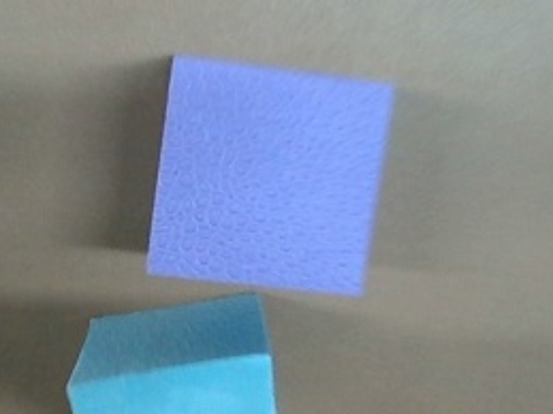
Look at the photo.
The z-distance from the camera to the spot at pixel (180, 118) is 0.203 meters.
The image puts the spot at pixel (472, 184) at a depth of 0.283 meters.
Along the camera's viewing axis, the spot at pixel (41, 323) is 0.276 meters out.
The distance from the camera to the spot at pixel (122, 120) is 0.265 meters.
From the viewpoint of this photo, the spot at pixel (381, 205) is 0.281 meters away.
